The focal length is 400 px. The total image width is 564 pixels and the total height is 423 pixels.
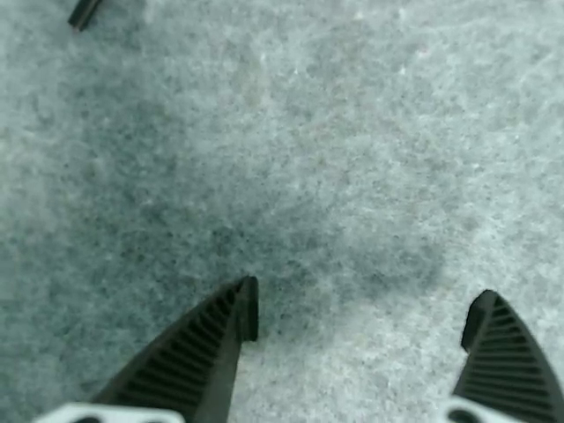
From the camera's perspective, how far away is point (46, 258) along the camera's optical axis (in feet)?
0.408

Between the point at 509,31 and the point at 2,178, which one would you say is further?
the point at 509,31

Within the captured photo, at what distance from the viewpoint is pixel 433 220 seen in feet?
0.445

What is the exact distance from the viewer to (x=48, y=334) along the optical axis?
4.80 inches

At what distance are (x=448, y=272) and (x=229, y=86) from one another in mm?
97

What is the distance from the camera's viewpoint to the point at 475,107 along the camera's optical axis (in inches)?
5.62

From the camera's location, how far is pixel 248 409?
4.89 inches

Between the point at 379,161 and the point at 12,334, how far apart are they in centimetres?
12.9

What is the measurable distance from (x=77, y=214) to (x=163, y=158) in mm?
32

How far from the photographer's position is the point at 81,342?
0.401 ft

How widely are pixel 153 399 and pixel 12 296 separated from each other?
7.6 cm

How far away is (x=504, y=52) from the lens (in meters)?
0.147

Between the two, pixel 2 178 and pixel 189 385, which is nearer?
pixel 189 385

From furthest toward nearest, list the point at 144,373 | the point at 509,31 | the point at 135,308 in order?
the point at 509,31 > the point at 135,308 > the point at 144,373

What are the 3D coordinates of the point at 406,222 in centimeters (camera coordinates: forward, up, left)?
(13.5, -0.4, -3.9)

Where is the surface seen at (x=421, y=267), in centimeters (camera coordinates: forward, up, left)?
(13.3, -1.9, -4.4)

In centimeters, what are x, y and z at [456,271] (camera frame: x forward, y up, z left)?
(13.5, -2.0, -5.6)

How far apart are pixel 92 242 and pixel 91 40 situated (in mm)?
67

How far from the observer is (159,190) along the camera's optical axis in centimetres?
12.7

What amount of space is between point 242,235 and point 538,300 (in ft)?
0.339

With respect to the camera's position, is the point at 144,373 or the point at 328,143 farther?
the point at 328,143

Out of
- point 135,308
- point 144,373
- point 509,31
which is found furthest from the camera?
point 509,31

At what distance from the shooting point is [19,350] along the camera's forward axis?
12.1 cm
